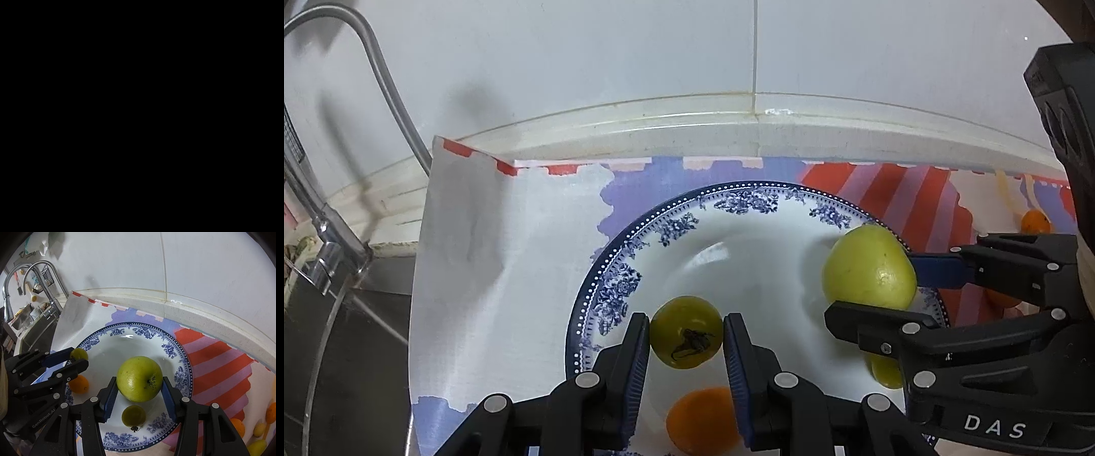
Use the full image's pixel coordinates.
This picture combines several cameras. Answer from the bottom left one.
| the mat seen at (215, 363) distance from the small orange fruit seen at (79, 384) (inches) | 8.4 |
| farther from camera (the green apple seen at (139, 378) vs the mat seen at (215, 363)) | mat |
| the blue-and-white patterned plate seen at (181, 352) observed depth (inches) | 5.9 |
